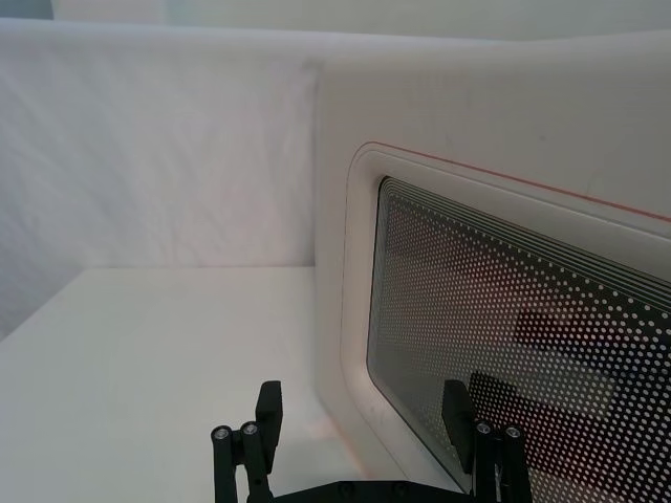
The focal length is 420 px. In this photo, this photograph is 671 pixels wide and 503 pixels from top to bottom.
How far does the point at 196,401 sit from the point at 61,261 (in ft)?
1.126

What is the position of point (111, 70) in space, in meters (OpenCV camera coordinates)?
(-0.254, -0.203, 0.461)

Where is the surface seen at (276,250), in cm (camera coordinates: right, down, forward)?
(-8.7, -0.1, 58.2)

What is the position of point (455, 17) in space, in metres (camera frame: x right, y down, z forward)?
(0.162, -0.327, 0.575)

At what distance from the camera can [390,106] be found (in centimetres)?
18.5

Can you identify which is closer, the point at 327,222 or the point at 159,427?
the point at 327,222

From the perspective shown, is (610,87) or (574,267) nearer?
(610,87)

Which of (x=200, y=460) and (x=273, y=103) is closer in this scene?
(x=200, y=460)

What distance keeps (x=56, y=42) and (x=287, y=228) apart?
0.330 m

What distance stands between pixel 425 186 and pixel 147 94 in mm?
424

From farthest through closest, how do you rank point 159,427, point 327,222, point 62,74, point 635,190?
point 62,74
point 159,427
point 327,222
point 635,190

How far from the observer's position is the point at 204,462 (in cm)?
28.8

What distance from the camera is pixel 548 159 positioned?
119mm

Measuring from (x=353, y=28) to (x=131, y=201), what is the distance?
0.374m

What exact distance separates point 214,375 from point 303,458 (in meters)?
0.125

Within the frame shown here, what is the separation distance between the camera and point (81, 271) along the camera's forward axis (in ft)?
1.815

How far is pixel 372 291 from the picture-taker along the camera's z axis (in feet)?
0.804

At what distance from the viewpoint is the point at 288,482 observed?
0.272m

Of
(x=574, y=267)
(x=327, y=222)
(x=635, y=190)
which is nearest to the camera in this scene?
(x=635, y=190)

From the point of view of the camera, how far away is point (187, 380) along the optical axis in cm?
36.4

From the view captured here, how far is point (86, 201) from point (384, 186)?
18.04 inches

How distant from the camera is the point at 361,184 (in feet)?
0.728

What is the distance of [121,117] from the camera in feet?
1.584
